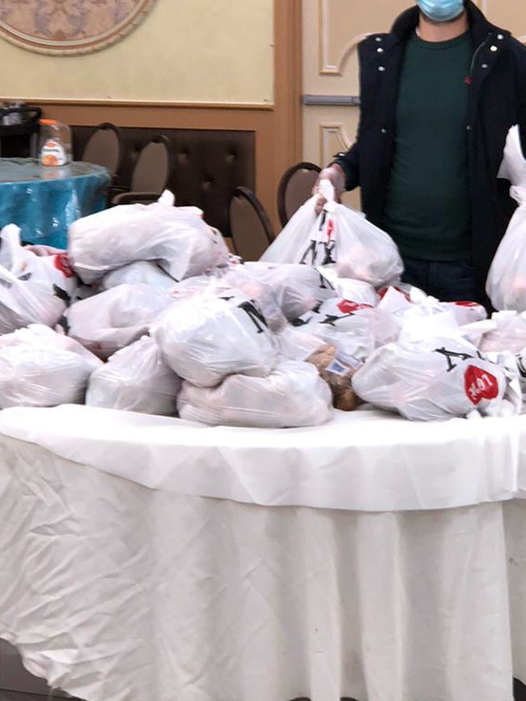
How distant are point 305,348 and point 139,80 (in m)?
5.03

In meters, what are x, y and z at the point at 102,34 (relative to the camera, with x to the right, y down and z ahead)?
(-0.73, -1.44, 7.94)

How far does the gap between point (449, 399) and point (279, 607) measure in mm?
442

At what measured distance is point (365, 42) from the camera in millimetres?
3886

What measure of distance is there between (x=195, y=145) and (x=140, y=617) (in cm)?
508

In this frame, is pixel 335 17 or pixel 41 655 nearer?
pixel 41 655

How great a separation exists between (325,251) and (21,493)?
911 millimetres

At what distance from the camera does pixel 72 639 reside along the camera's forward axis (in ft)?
9.94

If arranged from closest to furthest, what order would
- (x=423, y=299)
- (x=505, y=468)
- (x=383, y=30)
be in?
(x=505, y=468), (x=423, y=299), (x=383, y=30)

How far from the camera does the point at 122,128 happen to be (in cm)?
798

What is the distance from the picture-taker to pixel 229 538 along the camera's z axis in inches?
113

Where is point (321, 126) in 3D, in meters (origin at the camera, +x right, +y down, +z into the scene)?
(0.26, -0.99, 7.71)

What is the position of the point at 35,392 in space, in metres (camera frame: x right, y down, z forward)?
(-0.40, 0.07, 3.08)

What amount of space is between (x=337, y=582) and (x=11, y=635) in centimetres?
62

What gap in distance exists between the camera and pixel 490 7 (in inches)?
287

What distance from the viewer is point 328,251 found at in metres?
3.62

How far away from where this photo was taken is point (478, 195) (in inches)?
145

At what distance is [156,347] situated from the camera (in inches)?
119

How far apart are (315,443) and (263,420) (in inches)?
4.5

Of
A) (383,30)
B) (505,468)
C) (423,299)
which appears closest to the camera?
(505,468)

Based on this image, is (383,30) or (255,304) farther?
(383,30)

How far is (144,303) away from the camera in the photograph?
130 inches
